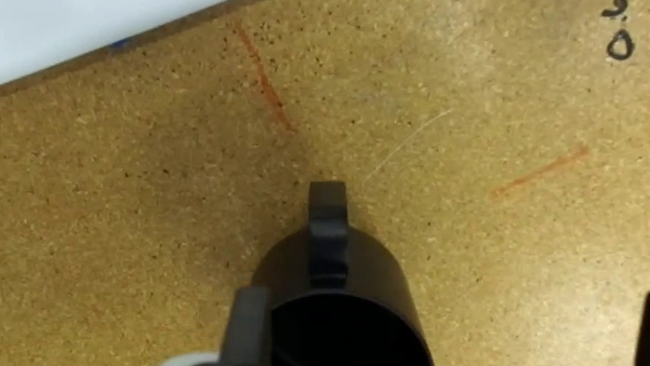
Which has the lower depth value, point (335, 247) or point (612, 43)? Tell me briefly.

point (335, 247)

